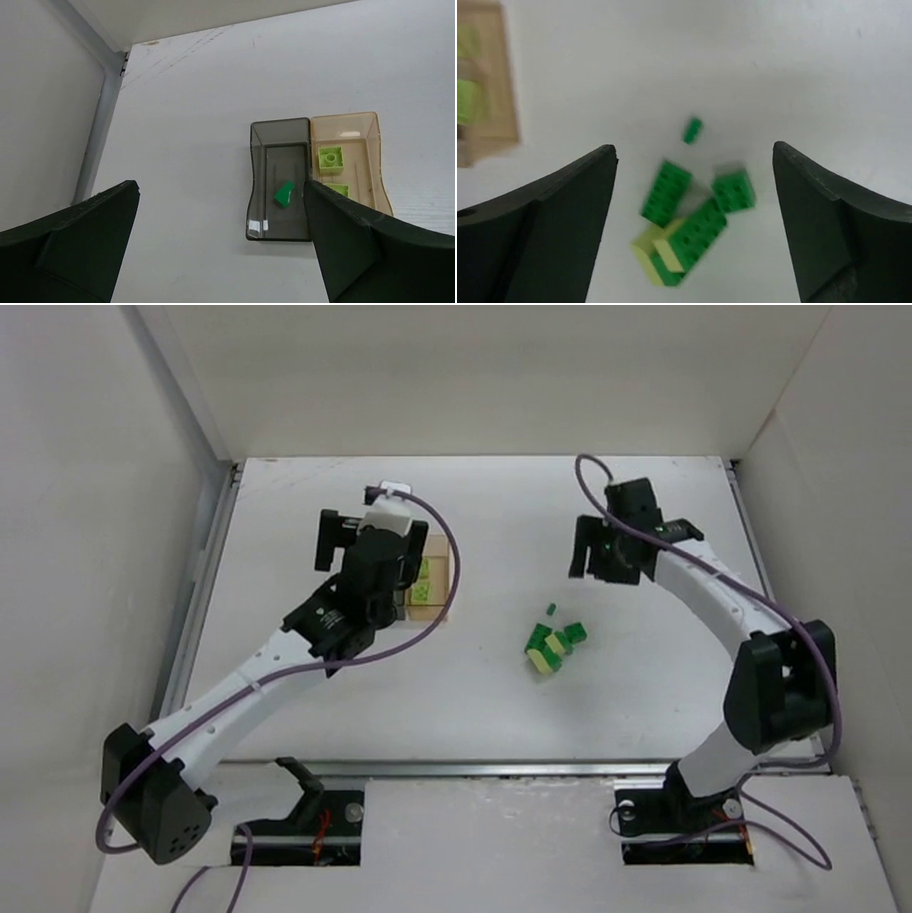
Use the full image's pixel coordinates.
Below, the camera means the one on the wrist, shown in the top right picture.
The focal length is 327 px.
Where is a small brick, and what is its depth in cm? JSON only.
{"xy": [693, 131], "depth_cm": 29.9}
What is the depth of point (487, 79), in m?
0.35
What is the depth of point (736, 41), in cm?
28.2
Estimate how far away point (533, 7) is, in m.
0.32
